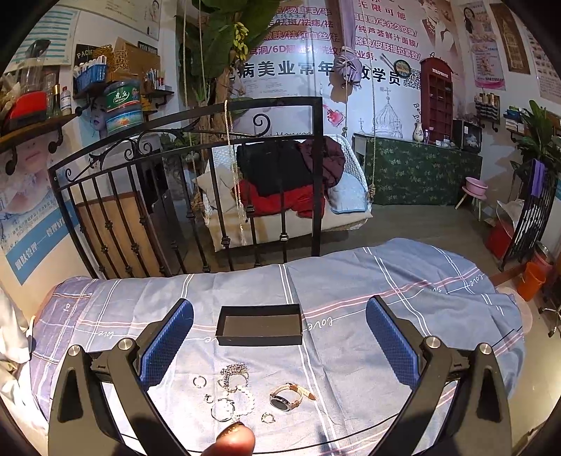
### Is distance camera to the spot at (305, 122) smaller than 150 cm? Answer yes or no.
No

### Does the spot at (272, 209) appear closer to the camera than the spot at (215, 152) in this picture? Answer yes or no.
Yes

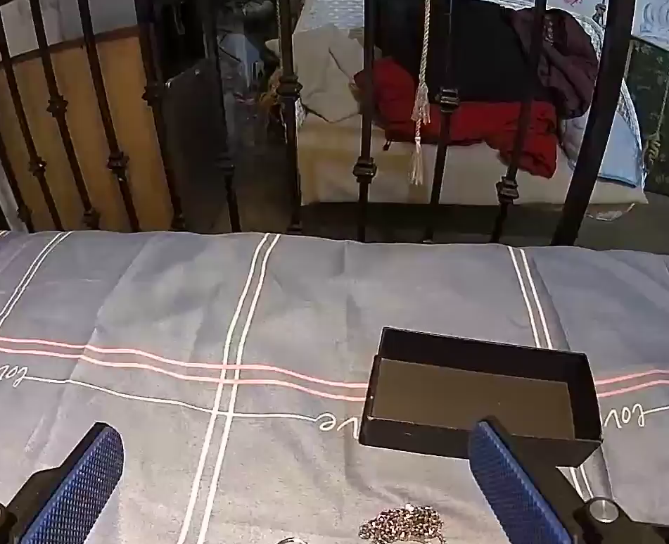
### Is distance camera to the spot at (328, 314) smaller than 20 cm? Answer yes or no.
No

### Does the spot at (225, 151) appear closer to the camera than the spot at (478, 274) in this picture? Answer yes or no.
No

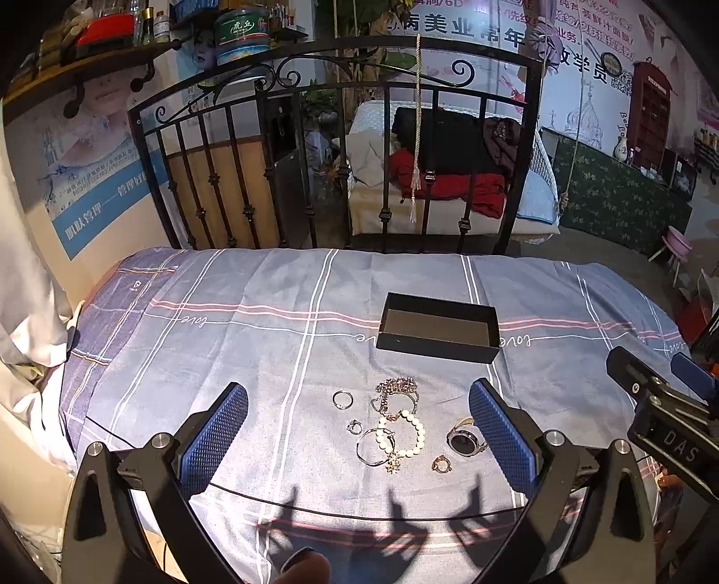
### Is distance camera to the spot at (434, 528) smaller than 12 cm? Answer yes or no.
No

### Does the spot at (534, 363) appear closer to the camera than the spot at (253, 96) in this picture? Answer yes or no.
Yes

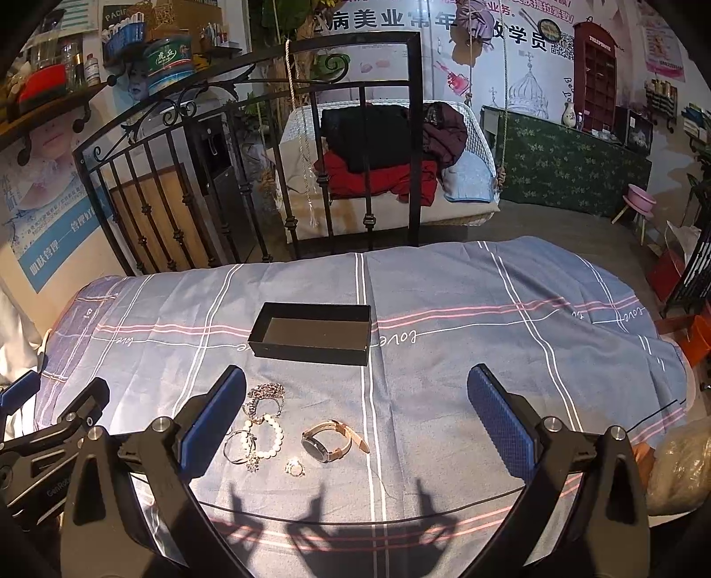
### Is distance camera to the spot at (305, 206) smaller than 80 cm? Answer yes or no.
No

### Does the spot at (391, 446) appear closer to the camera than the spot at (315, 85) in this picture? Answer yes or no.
Yes

